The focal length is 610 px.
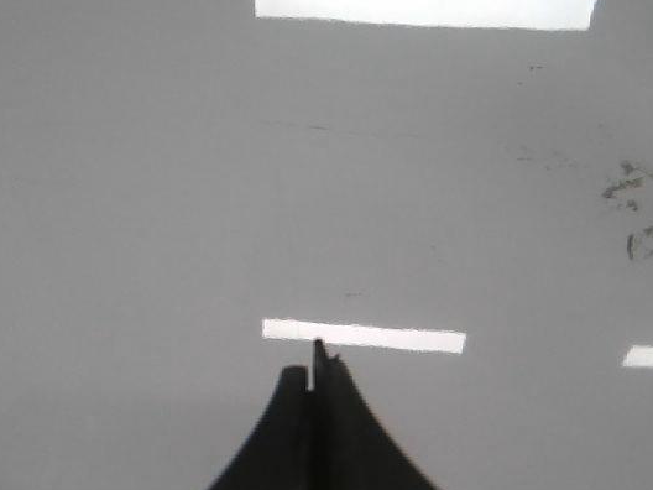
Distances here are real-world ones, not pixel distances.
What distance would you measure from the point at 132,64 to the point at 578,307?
0.969 feet

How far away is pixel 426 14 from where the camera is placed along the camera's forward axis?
37.6 centimetres

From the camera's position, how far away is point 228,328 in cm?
33.8

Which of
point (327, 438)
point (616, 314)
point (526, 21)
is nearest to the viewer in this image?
point (327, 438)

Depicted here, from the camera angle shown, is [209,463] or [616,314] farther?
[616,314]

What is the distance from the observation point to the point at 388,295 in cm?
34.5

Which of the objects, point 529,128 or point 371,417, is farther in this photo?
point 529,128

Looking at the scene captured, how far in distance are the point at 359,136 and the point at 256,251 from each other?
0.092 metres

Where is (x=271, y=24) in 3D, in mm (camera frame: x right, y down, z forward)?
(-34, -135, 372)

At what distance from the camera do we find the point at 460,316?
0.345 metres

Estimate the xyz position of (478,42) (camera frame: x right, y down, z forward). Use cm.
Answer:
(9.2, -12.2, 37.4)

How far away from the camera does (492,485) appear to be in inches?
12.87

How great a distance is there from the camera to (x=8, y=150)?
1.163 ft

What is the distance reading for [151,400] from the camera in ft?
1.081

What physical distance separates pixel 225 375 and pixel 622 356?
0.218 meters

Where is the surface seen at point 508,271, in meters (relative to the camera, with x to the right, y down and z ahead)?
(0.103, 0.015, 0.351)

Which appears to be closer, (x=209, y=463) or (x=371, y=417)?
(x=371, y=417)

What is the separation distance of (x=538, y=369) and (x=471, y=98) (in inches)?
6.34

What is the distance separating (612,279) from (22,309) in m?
0.331

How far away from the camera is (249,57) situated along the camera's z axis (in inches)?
14.51

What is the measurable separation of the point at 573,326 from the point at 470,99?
0.469ft

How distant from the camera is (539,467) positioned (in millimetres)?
330

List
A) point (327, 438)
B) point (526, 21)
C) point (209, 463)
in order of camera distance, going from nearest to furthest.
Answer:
1. point (327, 438)
2. point (209, 463)
3. point (526, 21)
